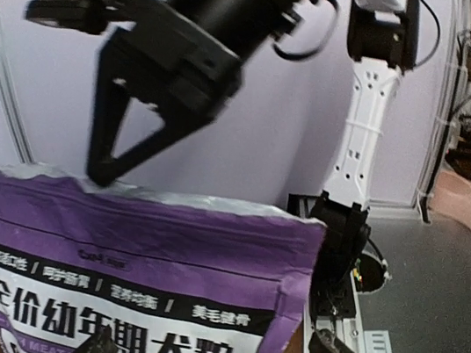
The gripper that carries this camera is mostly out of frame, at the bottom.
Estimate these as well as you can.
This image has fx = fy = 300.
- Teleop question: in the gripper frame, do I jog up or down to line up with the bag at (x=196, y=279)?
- Down
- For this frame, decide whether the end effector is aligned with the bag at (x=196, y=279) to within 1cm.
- No
